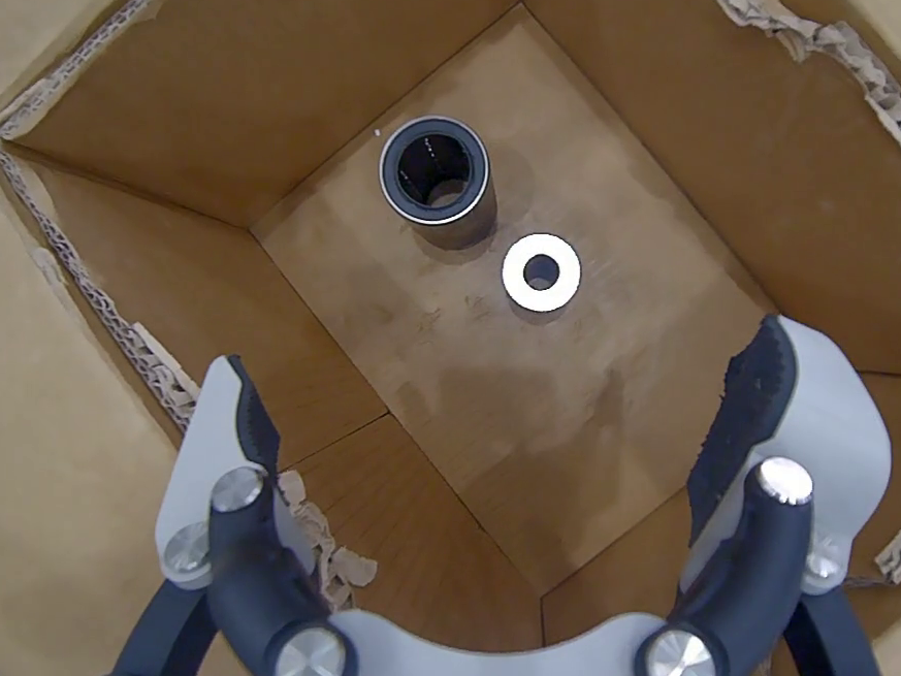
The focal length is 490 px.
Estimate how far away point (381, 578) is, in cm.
16.9
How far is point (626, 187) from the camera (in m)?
0.287
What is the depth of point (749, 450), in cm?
8.2
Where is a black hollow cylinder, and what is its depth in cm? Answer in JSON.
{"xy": [436, 179], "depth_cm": 27.8}
